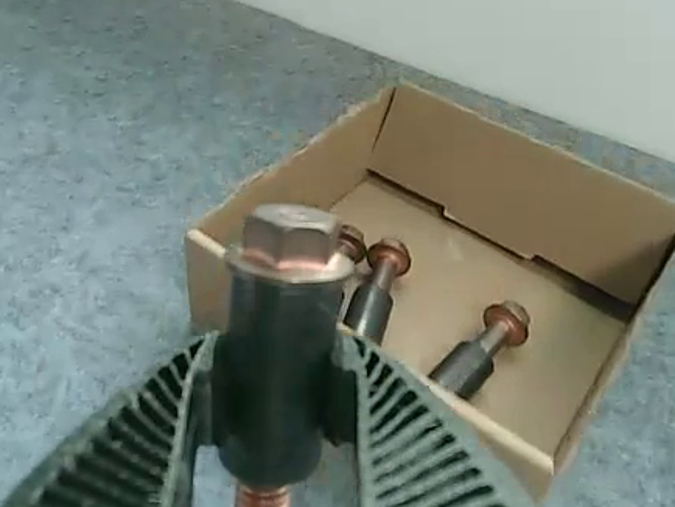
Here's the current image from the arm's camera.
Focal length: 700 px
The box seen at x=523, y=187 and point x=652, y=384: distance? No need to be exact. ~10cm
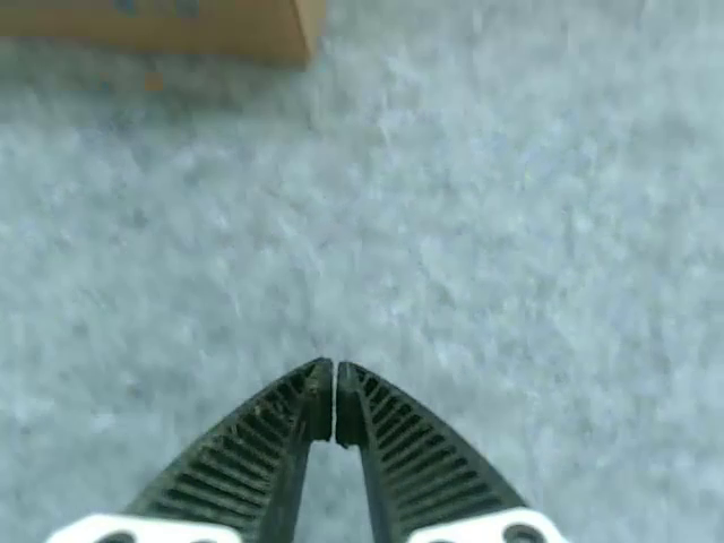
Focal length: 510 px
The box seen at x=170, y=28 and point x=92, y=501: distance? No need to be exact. ~16cm
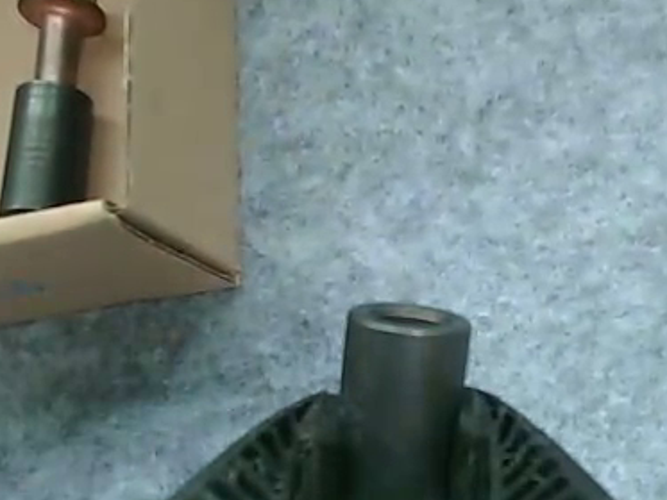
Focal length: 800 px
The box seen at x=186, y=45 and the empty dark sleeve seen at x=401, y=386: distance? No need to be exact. ~11cm
